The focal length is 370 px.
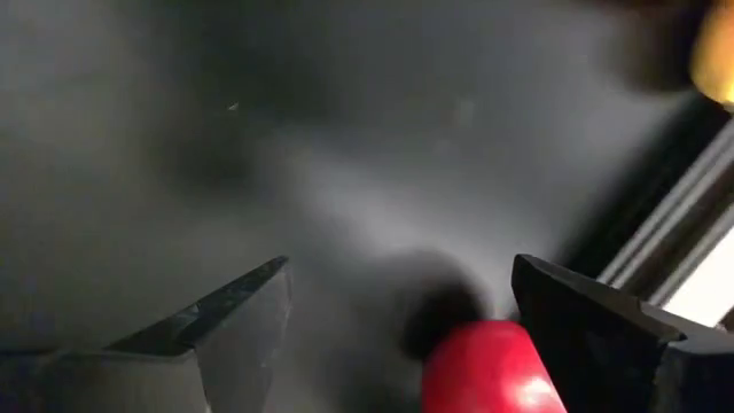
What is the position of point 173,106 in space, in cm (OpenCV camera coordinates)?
(-6.9, -3.5, 12.8)

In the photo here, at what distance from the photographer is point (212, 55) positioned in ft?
0.416

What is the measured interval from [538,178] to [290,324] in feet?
0.467

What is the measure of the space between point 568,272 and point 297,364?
13.7cm

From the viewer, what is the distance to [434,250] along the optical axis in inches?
7.25

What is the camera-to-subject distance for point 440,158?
16.9 centimetres

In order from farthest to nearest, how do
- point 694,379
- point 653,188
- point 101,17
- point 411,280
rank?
1. point 653,188
2. point 411,280
3. point 101,17
4. point 694,379

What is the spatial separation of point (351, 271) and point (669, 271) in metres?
0.214

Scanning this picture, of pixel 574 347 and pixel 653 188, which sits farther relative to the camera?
pixel 653 188

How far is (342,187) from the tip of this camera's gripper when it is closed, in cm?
6.1

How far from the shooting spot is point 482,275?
0.655 ft

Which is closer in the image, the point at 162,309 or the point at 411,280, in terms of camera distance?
the point at 162,309

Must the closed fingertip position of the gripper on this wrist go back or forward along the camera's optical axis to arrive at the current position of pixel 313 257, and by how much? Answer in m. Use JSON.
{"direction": "forward", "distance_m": 0.055}

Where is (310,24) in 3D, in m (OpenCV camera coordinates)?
(-0.023, -0.066, 0.133)

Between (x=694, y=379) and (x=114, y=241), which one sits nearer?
(x=694, y=379)

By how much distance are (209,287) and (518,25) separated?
0.172 m

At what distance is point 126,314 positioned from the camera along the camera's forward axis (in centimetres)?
14.6

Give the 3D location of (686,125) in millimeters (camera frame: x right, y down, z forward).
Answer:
(182, -48, 215)

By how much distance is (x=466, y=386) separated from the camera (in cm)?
15.9

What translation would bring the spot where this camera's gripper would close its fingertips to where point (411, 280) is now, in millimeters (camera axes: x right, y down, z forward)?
(8, 18, 77)

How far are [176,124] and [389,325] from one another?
0.133 meters

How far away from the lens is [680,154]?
0.710ft

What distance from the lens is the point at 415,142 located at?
16.2cm

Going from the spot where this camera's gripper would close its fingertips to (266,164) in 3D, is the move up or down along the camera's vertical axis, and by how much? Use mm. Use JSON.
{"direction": "up", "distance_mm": 35}

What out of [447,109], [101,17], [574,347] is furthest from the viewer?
[447,109]

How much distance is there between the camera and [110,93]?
0.121 m

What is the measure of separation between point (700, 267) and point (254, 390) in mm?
299
